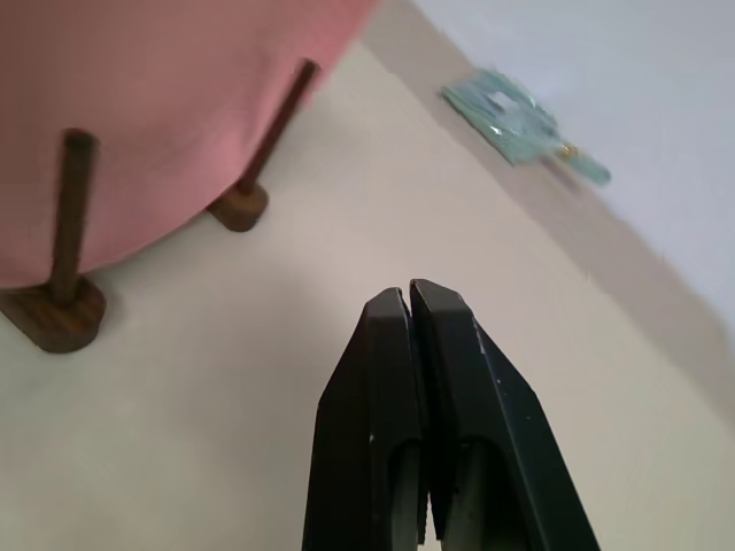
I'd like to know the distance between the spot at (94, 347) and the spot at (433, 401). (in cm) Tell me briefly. 13.1cm
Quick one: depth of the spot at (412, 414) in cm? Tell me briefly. Somewhere near 6.1cm.
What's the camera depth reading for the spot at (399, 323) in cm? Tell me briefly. The camera is 7.6cm from the spot at (399, 323).
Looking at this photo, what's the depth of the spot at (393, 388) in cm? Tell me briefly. About 6.4cm from the camera.
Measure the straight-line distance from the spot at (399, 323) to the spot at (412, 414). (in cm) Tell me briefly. Estimated: 1.8cm.
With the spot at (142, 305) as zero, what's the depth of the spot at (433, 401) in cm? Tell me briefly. About -9.9cm.
